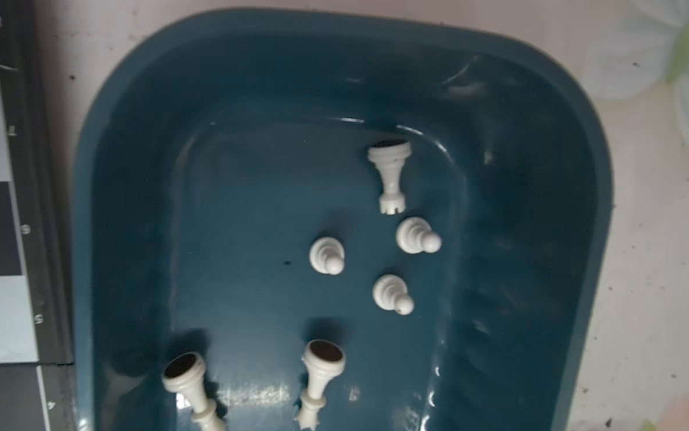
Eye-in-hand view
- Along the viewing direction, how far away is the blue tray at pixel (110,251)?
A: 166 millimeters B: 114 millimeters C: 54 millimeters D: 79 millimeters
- B
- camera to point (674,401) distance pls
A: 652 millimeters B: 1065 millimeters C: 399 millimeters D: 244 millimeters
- D
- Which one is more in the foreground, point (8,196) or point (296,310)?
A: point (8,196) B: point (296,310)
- A
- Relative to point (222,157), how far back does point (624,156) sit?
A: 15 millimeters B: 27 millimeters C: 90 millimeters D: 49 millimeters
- D
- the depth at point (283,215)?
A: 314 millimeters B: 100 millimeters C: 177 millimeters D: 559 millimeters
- C
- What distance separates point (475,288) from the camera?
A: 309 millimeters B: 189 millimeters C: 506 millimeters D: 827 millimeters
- B
